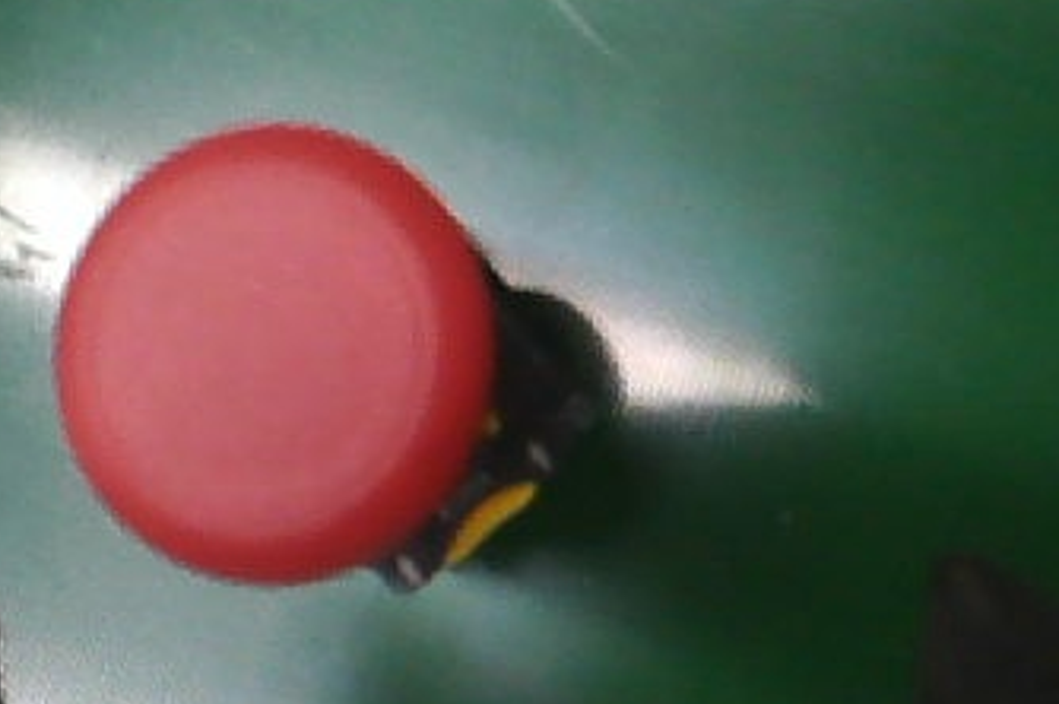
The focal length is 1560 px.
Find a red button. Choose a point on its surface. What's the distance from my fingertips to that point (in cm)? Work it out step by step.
Where the fingertips would meet: at (486, 698), depth: about 11.7 cm
Red button: at (277, 309), depth: about 10.6 cm
Ahead = object depth - fingertip depth = 10.6 - 11.7 = -1.1 cm
Right of the fingertips: about -1.5 cm
Down from the fingertips: about -2.9 cm
Total distance = sqrt(ahead^2 + right^2 + down^2) = sqrt((-1.1)^2 + (-1.5)^2 + (-2.9)^2) = 3.4 cm
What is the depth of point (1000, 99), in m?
0.194
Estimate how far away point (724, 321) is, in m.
0.196
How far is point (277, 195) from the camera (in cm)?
10.8
